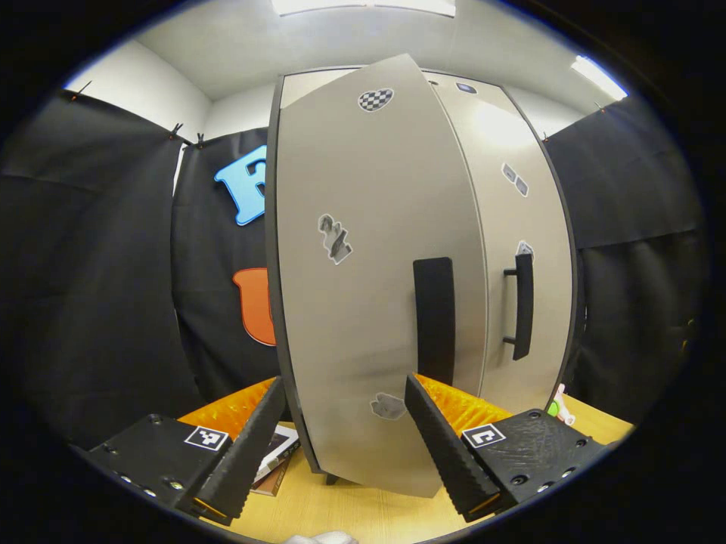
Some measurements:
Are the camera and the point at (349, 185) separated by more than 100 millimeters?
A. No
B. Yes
B
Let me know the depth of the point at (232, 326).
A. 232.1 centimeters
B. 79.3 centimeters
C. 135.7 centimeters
B
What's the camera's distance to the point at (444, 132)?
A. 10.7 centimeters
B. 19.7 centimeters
B
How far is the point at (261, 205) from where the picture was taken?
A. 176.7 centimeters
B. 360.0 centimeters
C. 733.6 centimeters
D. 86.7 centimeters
D
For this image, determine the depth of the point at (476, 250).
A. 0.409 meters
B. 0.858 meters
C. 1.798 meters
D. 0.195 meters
D
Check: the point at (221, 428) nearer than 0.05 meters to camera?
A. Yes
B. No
B
